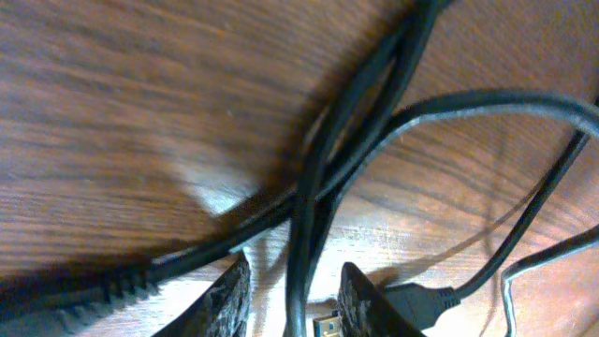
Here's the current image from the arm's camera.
- fingertips to the plug near [418, 302]: 0.083 m
